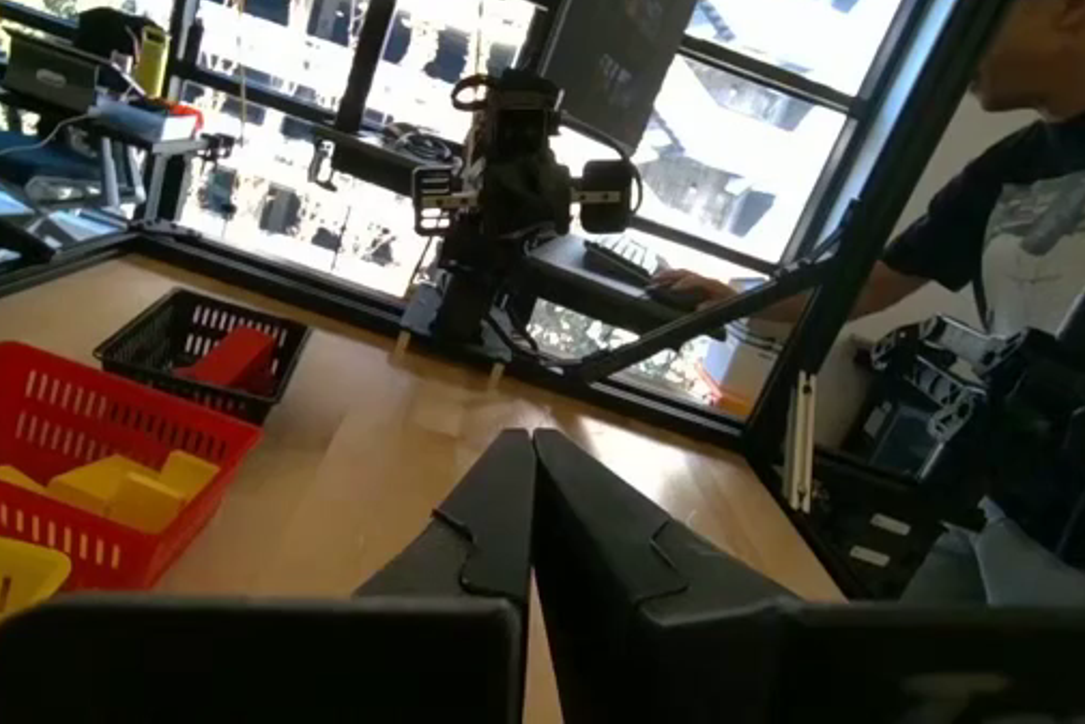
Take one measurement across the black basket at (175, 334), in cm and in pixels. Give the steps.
Physical size ≈ 13.3 cm
Edge pixels: (129, 323), (290, 377)
Size in the image = √((290 − 129)² + (377 − 323)²) = 170 px
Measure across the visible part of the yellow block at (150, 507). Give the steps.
Physical size ≈ 3.1 cm
Edge pixels: (119, 492), (173, 519)
Size in the image = √((173 − 119)² + (519 − 492)²) = 60 px
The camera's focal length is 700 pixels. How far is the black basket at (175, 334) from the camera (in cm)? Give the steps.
Distance from the camera = focal length × physical size / size in the image = 700 × 13.3 / 170 = 54.8 cm
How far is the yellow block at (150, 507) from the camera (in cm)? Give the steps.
Distance from the camera = focal length × physical size / size in the image = 700 × 3.1 / 60 = 36.2 cm
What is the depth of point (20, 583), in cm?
25.6
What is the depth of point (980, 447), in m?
0.771
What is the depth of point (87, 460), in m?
0.394
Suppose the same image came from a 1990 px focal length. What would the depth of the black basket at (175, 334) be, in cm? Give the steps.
Distance from the camera = focal length × physical size / size in the image = 1990 × 13.3 / 170 = 155.7 cm
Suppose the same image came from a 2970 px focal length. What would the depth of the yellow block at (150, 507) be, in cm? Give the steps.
Distance from the camera = focal length × physical size / size in the image = 2970 × 3.1 / 60 = 153.4 cm
